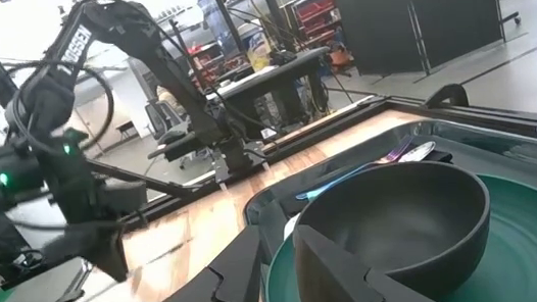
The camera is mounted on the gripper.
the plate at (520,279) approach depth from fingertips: 111 mm
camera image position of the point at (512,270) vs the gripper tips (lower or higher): lower
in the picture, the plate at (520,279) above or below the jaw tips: below
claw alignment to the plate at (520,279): 197 mm right / 101 mm down
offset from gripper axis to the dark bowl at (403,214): 144 mm right / 89 mm down
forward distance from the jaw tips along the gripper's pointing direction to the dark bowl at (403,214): 195 mm
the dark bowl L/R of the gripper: right
